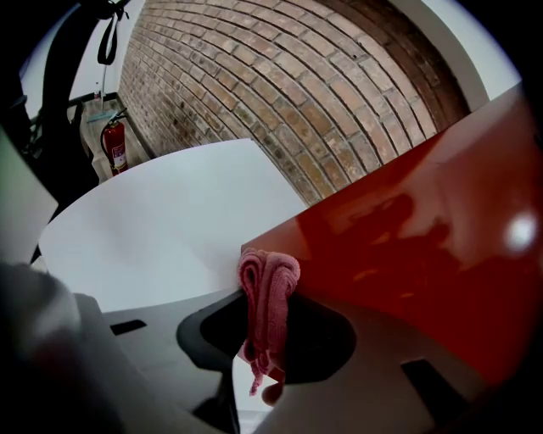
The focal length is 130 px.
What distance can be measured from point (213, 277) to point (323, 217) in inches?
6.66

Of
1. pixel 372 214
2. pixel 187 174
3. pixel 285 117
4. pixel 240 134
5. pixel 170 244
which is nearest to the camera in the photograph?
pixel 372 214

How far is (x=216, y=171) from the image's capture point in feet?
0.84

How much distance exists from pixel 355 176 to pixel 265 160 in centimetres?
30.7

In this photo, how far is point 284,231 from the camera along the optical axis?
14.7cm

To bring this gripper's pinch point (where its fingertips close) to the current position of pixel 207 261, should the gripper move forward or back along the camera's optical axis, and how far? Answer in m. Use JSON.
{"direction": "forward", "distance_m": 0.069}

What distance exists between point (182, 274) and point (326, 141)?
1.551 ft

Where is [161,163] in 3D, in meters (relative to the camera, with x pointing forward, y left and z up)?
(0.178, 0.195, 0.103)

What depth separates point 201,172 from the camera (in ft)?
0.76

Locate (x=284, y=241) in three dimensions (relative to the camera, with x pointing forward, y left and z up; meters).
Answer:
(0.143, -0.016, -0.023)

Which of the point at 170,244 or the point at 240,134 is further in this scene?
the point at 240,134

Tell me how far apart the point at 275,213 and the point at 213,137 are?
459 mm

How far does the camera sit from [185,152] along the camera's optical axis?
0.22m

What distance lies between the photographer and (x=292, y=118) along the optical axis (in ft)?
1.11

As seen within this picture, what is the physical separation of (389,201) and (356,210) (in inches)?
0.98

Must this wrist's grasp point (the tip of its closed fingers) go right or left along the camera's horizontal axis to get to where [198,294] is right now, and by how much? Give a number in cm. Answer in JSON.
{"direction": "left", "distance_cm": 9.1}

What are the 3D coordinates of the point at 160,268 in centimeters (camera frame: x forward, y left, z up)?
(13.1, 14.1, -6.2)

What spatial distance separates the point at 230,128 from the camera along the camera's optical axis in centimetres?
43.2

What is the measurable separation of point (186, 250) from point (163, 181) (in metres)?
0.12

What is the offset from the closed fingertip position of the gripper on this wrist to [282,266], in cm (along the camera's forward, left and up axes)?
(-1.3, -1.6, 1.8)

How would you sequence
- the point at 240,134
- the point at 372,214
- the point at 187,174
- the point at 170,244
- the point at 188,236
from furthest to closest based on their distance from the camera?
the point at 240,134 > the point at 187,174 > the point at 188,236 > the point at 170,244 > the point at 372,214

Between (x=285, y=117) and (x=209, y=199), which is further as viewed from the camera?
(x=285, y=117)

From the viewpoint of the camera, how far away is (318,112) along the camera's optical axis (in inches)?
11.88

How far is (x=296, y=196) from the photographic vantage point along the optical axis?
471mm

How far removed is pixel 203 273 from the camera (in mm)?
164

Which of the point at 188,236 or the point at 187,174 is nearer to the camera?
the point at 188,236

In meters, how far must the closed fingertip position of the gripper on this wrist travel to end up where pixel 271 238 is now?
0.07
